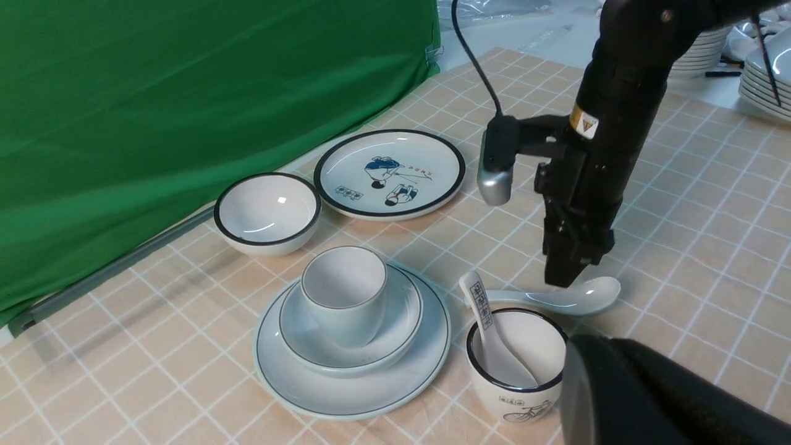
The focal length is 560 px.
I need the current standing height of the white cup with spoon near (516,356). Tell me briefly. It's 8.0 cm tall.
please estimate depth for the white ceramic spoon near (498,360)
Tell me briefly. Maybe 44.8 cm.
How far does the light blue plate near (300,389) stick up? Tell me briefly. Its top is 1.8 cm up.
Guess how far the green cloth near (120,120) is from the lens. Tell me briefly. Looks like 58.3 cm.
